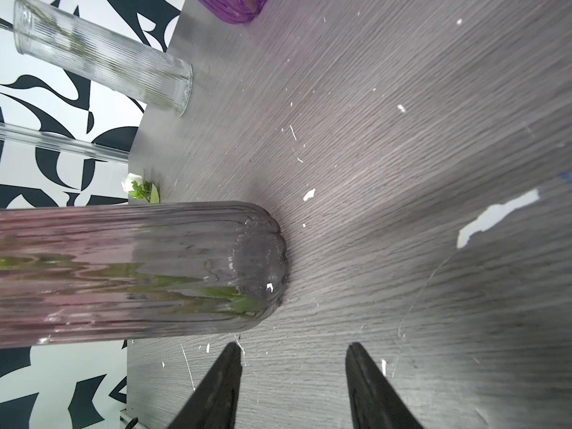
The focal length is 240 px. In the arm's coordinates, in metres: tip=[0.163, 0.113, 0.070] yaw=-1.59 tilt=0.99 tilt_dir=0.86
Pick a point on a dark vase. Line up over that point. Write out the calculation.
Dark vase: pixel (94, 273)
Spot straight below the gripper: (380, 318)
Offset right in the image ~ -0.112 m
Offset up in the image ~ 0.024 m
Image right, in the arm's axes = (cos(yaw), sin(yaw)) = (cos(-1.59), sin(-1.59)) = (-0.019, -1.000)
Image up, in the arm's axes = (-sin(yaw), cos(yaw)) = (1.000, -0.019)
Move = offset right * image right + offset up * image up = -0.112 * (-0.019, -1.000) + 0.024 * (1.000, -0.019) = (0.026, 0.112) m
Target = tip + move = (0.163, 0.113) + (0.026, 0.112) = (0.189, 0.225) m
Length of the move = sqrt(0.026**2 + 0.112**2) = 0.115 m
Lined up already (within 0.02 m)? 0.115 >= 0.02, so no
